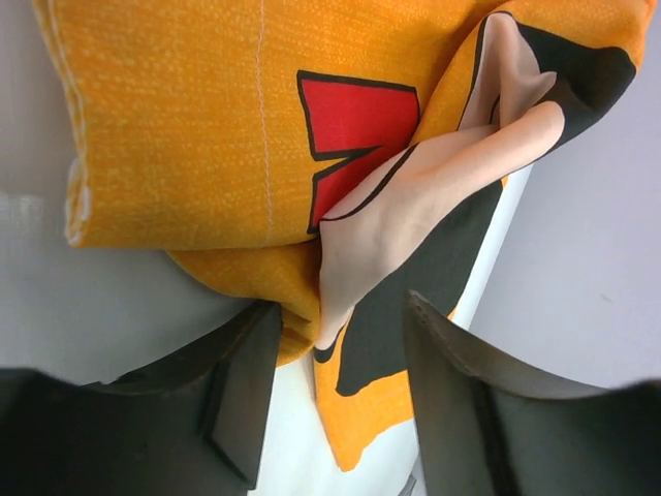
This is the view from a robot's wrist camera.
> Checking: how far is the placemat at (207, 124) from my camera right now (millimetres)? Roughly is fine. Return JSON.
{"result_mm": 86}
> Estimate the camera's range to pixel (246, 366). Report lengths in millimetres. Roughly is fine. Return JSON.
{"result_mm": 97}
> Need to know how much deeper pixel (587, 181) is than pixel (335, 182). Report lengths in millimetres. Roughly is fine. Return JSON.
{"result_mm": 322}
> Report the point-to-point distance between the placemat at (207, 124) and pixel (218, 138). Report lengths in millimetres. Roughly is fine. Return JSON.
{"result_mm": 4}
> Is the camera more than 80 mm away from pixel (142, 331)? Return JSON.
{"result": true}
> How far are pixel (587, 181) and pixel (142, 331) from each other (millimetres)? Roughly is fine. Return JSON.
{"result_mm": 489}
